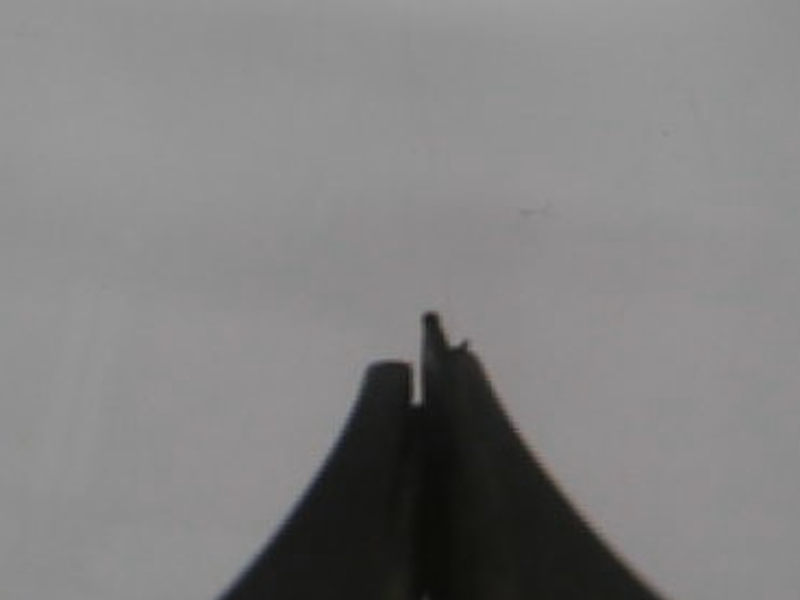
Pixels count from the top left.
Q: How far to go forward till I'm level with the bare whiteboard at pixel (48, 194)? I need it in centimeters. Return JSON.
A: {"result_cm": 25.7}
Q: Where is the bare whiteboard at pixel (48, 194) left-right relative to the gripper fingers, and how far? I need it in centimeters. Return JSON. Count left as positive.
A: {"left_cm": 13.5}
